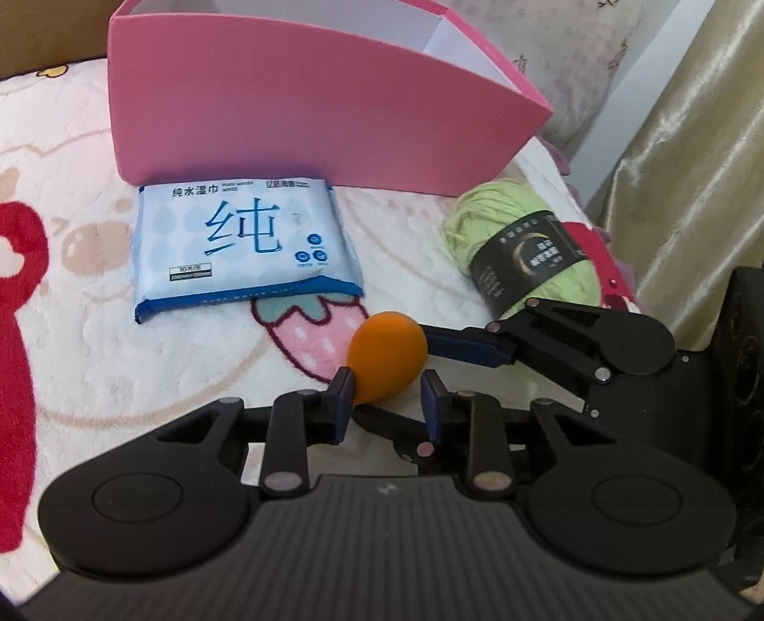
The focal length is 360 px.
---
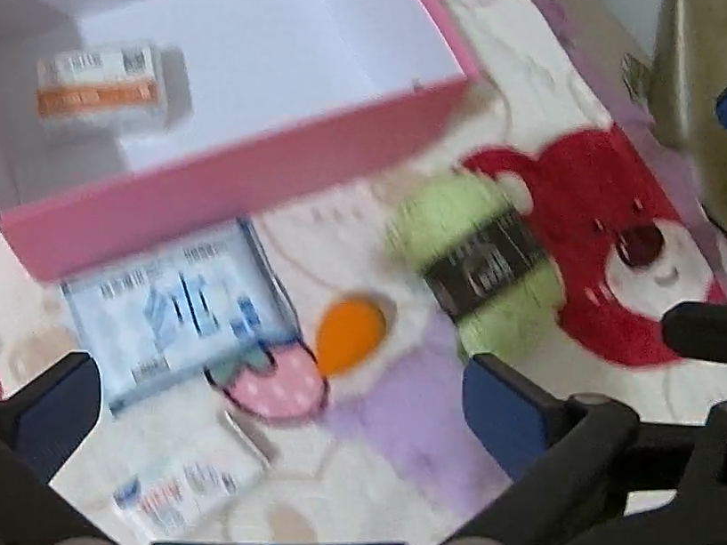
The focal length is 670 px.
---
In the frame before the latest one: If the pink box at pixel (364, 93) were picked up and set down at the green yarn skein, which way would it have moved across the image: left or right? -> right
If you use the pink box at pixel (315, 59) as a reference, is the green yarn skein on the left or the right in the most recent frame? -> right
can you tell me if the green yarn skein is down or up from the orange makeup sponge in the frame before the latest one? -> up
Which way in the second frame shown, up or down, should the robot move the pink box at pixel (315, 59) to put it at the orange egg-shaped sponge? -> down
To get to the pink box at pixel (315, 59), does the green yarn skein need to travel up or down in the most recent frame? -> up
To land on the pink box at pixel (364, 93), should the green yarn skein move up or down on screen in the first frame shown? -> up
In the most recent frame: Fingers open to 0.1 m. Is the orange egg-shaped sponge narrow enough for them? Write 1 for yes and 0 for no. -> 1
